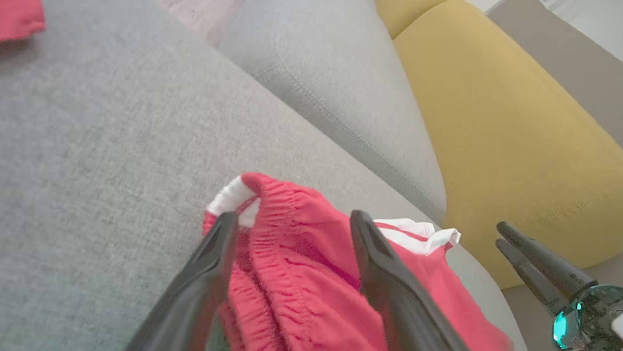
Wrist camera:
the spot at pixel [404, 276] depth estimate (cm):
7.7
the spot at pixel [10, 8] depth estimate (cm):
12.6
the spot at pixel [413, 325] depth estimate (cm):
6.6
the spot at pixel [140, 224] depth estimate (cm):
12.5
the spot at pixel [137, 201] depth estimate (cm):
13.0
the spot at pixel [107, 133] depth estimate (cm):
13.5
